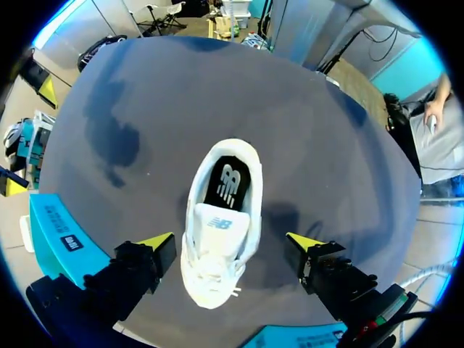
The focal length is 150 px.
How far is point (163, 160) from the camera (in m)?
0.27
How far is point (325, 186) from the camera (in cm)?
26.7
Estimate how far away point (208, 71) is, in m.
0.29
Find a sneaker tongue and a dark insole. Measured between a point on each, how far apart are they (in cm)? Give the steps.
Sneaker tongue: at (220, 228), depth: about 16.6 cm
Dark insole: at (230, 177), depth: about 22.1 cm
Offset across the image: about 5.8 cm
Depth offset = 22.1 - 16.6 = 5.5 cm
Straight-line distance = sqrt(offset across the image^2 + depth offset^2) = sqrt(5.8^2 + 5.5^2) = 8.0 cm
